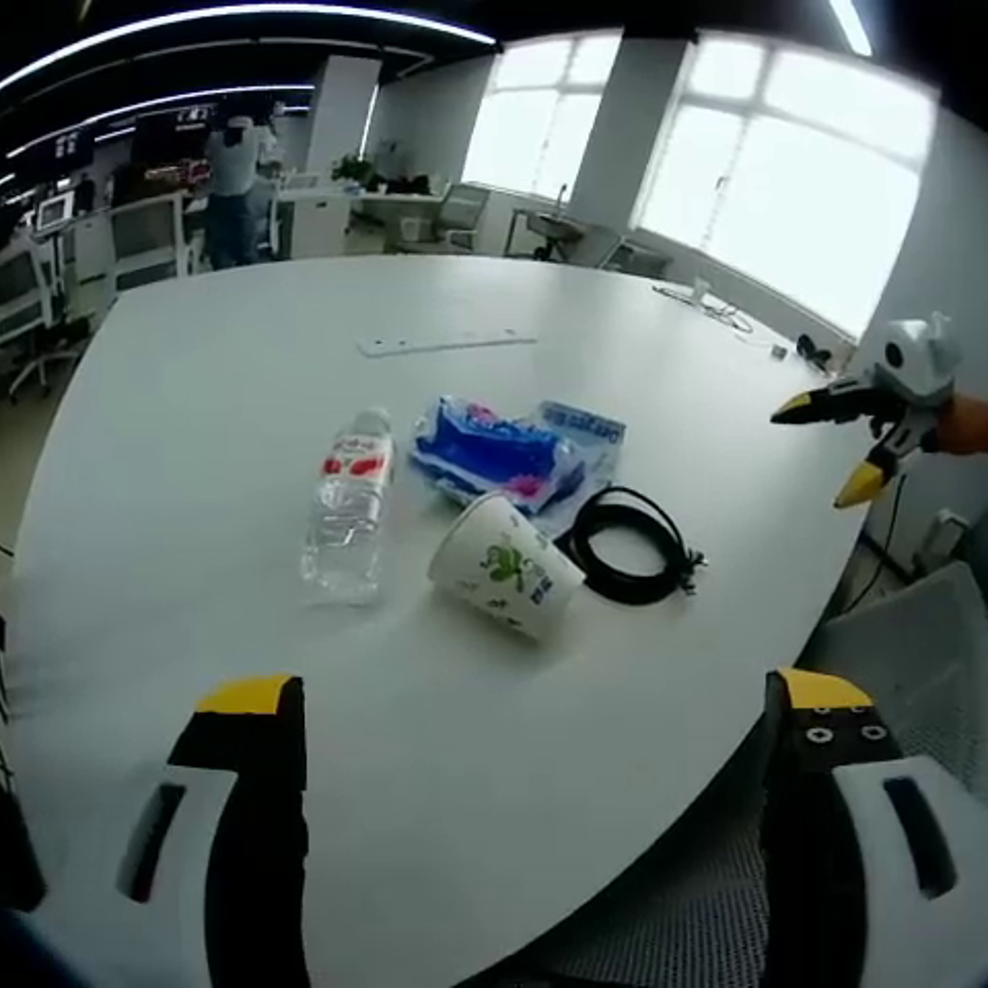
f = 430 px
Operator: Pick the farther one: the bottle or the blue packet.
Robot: It's the blue packet.
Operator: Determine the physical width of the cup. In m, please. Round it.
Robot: 0.08 metres, roughly.
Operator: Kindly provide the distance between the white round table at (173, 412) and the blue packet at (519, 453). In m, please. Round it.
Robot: The distance is about 0.38 metres.
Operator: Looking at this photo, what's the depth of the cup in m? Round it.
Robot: Around 0.25 metres.
